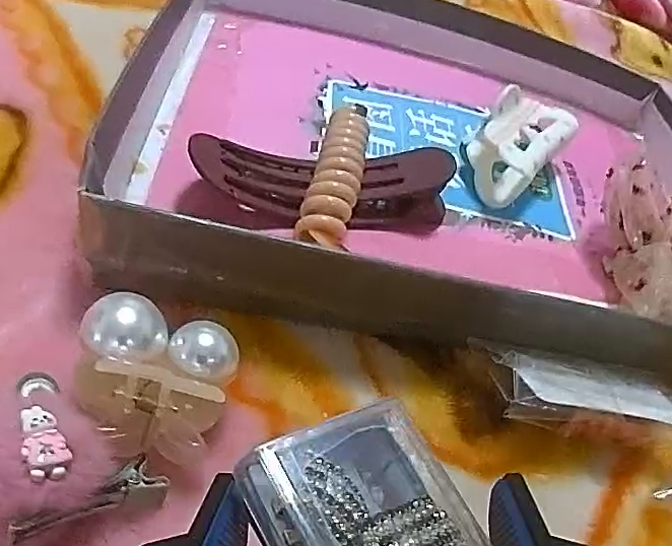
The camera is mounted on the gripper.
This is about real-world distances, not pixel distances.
As the crow flies, point (283, 514) to point (6, 7) is 33 centimetres.
From the viewpoint, point (484, 21) is farther than point (377, 311) by approximately 15 centimetres.
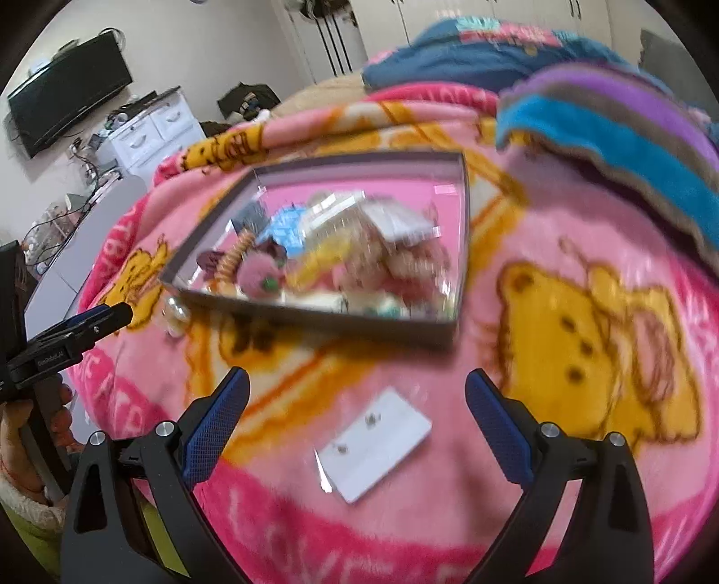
As the crow flies, point (433, 398) to point (221, 307) is 20 centimetres.
From the viewpoint, point (345, 218) is farther than point (496, 271) by approximately 5 centimetres.
